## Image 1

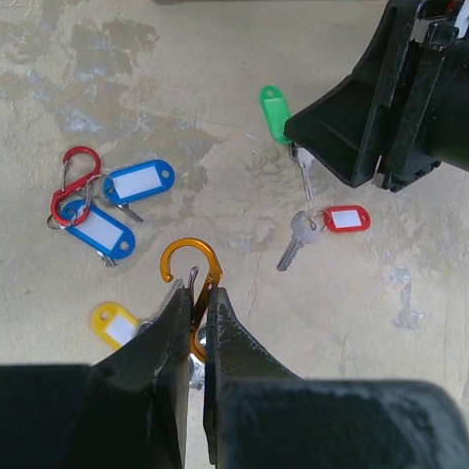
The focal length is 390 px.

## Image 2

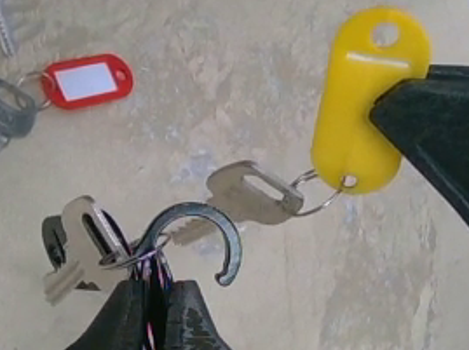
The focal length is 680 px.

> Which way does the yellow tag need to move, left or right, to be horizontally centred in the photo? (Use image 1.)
Right
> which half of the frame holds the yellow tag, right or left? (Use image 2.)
Right
